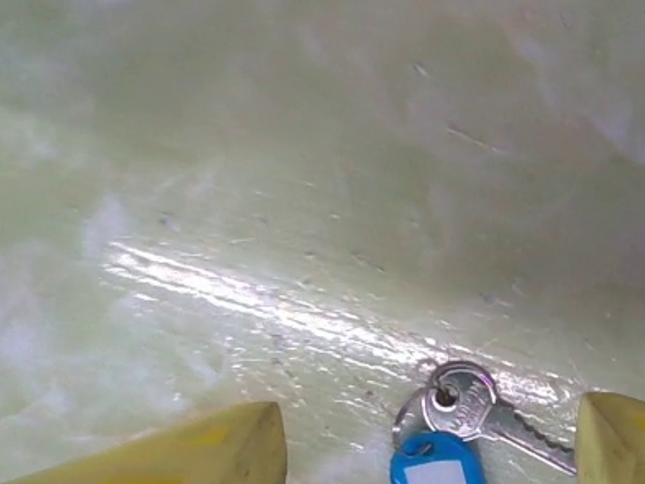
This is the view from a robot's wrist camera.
(1) Relative to the blue key @ column 437, row 473, is steering to the right a move toward or away from it?
Options: away from | toward
Solution: toward
(2) If you guide a person facing the camera toward the blue key @ column 437, row 473 by clock directions, with 12 straight ahead, is it closer to 3 o'clock or 9 o'clock?
Options: 3 o'clock | 9 o'clock
Solution: 9 o'clock
(3) If you kept only the pixel columns with index above width / 2, would the silver key @ column 463, row 402 still be visible?
Options: no | yes
Solution: yes
